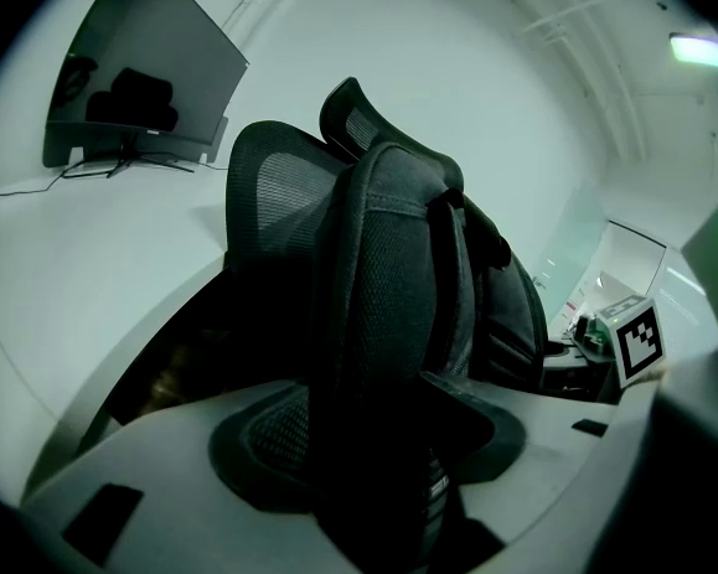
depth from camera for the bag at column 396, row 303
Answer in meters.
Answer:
0.086 meters
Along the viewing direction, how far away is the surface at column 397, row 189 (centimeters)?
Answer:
9.6 centimeters
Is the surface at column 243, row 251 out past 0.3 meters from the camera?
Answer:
no
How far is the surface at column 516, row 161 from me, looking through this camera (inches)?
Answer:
46.1 inches
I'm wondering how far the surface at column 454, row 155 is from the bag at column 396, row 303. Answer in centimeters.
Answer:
160.4 centimeters
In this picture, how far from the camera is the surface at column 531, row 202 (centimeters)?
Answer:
137.1 centimeters
